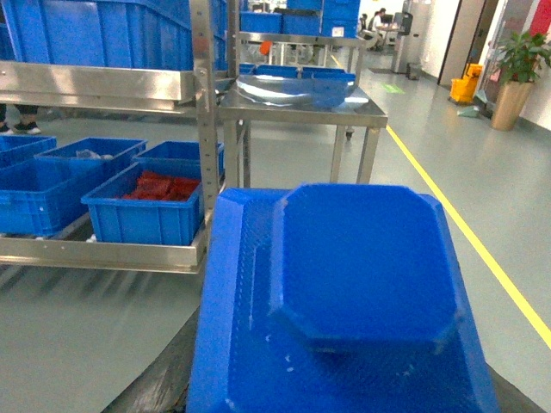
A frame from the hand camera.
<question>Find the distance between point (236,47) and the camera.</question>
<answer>Close to 1.545 metres.</answer>
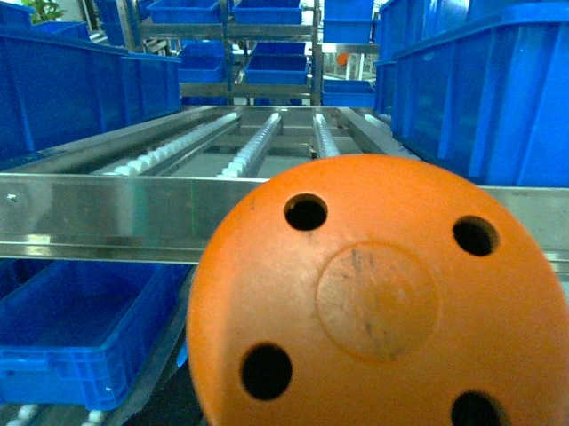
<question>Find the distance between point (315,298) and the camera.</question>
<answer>Close to 0.065 metres.</answer>
